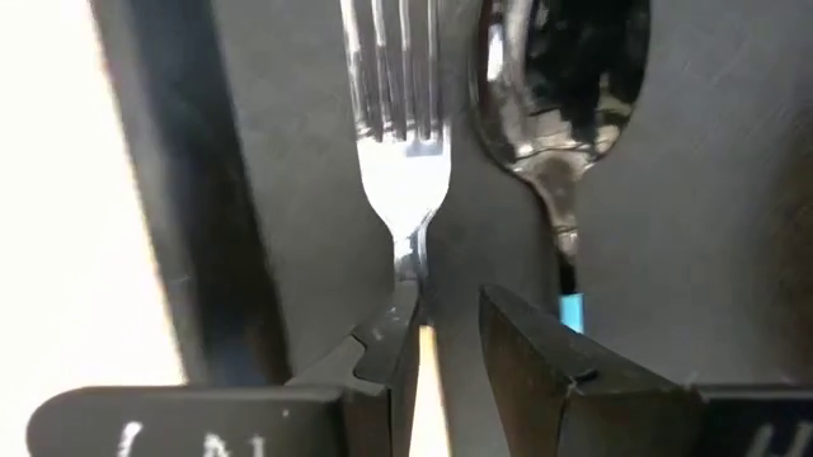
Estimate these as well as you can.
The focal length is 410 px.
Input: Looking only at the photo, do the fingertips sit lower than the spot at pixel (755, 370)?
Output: No.
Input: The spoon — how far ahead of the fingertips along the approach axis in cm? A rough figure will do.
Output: 1 cm.
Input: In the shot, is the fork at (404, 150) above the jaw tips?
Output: Yes.
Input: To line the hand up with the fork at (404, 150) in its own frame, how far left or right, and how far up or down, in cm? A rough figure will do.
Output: 1 cm left / 4 cm up.
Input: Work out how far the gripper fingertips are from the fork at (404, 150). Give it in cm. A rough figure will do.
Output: 4 cm.
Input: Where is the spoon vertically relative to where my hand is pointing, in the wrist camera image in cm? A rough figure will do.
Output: 6 cm up.
